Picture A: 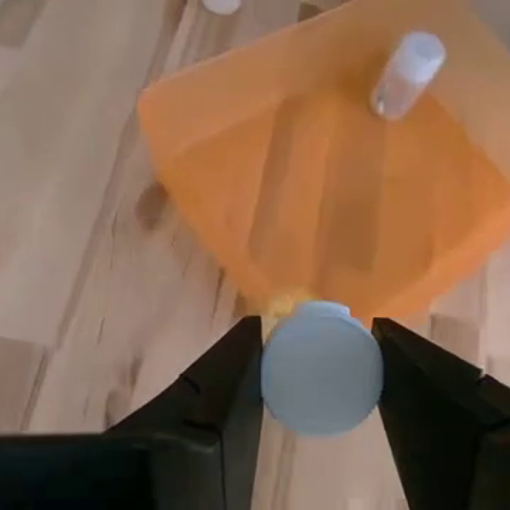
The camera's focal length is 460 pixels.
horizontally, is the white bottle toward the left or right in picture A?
right

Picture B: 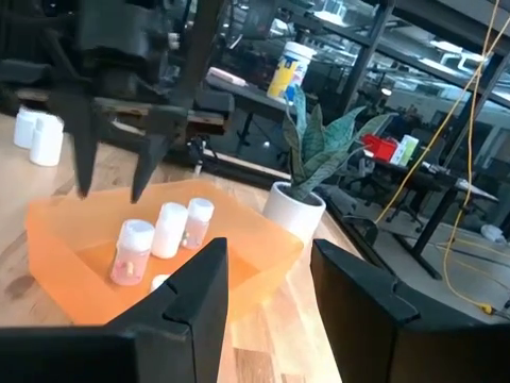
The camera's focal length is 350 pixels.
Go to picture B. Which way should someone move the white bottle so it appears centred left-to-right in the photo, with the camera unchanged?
right

